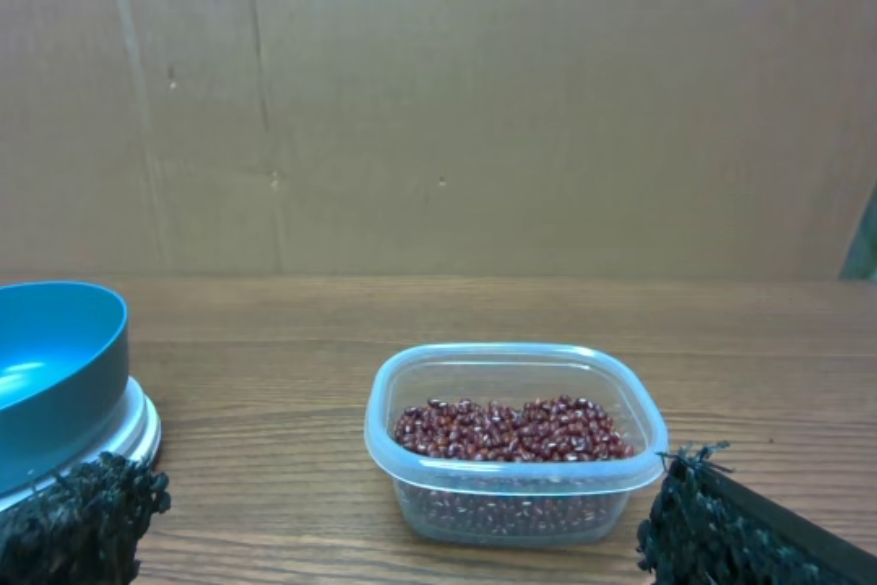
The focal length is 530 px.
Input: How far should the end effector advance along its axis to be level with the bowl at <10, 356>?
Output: 244 millimeters
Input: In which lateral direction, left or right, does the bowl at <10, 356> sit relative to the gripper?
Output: left
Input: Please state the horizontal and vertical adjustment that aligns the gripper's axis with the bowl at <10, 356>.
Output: left 284 millimeters and down 126 millimeters
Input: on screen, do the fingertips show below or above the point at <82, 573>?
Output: above
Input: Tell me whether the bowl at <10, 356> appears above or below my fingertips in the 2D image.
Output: above
